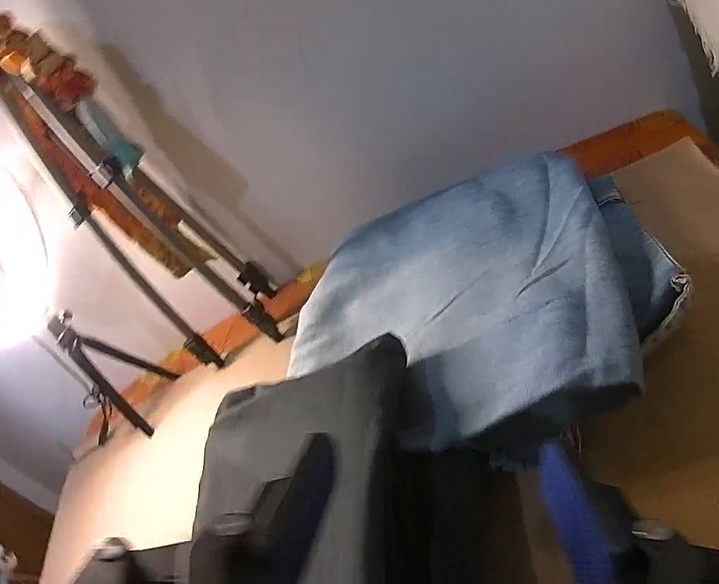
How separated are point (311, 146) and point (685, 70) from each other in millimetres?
389

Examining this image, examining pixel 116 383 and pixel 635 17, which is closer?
pixel 635 17

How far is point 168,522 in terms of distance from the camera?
0.355 m

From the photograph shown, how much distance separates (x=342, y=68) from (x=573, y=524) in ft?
1.270

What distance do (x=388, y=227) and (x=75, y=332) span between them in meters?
0.438

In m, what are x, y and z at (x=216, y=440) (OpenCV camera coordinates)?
(-0.106, 0.104, 0.285)

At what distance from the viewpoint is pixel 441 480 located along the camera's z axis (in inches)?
7.04

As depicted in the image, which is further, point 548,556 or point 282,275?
point 282,275

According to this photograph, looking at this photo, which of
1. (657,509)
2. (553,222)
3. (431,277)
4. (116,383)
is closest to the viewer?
(657,509)

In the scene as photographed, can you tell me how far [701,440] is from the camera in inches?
5.52

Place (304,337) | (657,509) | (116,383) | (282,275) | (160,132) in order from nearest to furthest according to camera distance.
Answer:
(657,509), (304,337), (160,132), (282,275), (116,383)

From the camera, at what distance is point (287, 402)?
0.801 feet

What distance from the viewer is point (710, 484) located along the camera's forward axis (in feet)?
0.410

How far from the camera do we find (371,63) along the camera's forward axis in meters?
0.351

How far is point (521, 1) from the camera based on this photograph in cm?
29.2

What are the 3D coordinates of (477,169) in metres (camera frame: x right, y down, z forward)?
(0.114, -0.124, 0.405)

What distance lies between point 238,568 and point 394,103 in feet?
1.271

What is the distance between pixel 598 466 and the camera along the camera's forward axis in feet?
0.551

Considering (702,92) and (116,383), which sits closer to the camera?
(702,92)

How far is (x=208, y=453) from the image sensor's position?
287mm

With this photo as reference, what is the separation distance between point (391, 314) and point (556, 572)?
0.622ft

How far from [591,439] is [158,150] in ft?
1.589

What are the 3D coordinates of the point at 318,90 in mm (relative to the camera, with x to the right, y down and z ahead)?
(-44, -189, 374)
